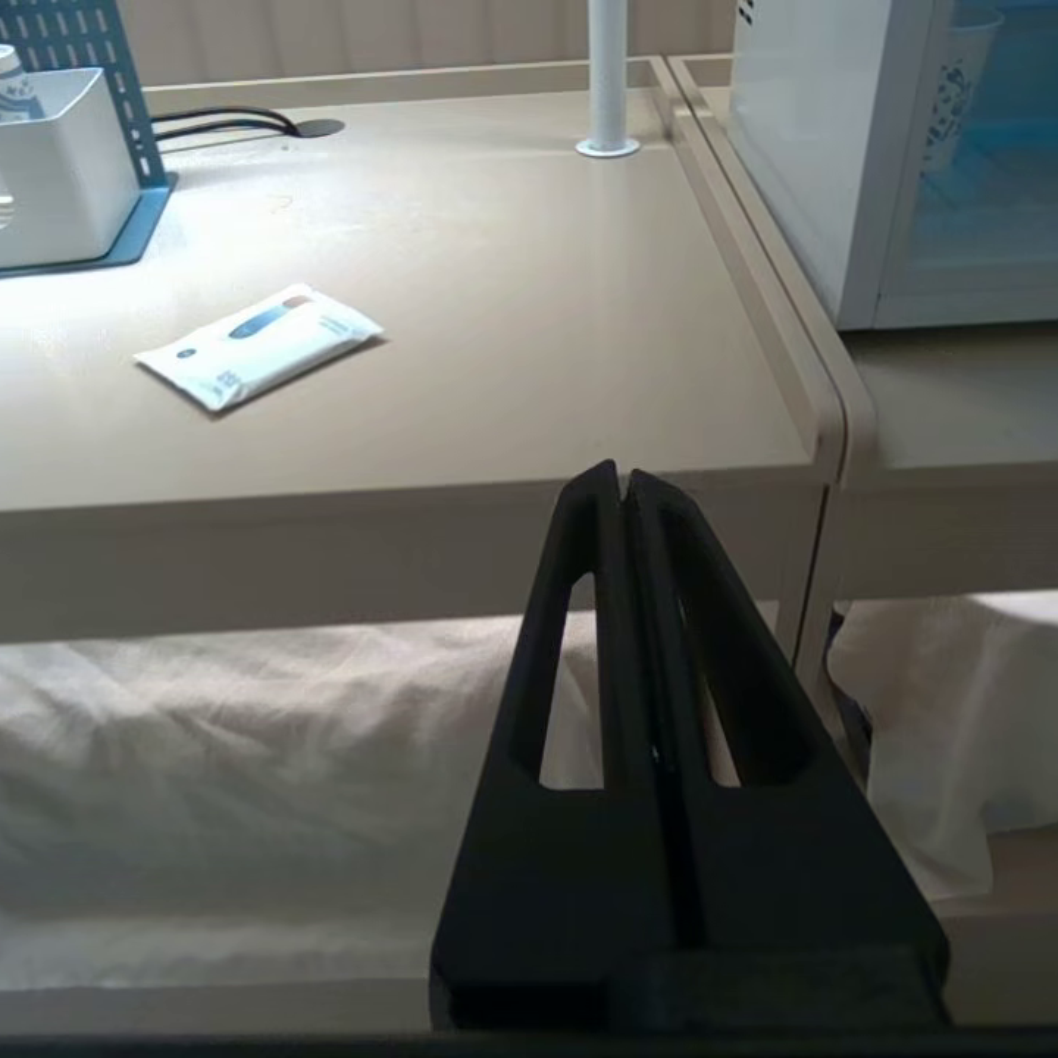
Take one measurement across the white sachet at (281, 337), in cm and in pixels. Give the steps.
Physical size ≈ 12.0 cm
Opposite edges: (175, 385), (348, 308)
Apparent size = √((348 - 175)² + (385 - 308)²) = 189 px
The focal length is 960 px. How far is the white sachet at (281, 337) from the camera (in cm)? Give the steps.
Depth = focal length × physical size / apparent size = 960 × 12.0 / 189 = 61.0 cm
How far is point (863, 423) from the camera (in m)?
0.473
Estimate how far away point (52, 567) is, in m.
0.510
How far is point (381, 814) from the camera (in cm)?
80.9
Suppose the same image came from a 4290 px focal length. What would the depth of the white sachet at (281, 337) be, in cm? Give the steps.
Depth = focal length × physical size / apparent size = 4290 × 12.0 / 189 = 272.4 cm
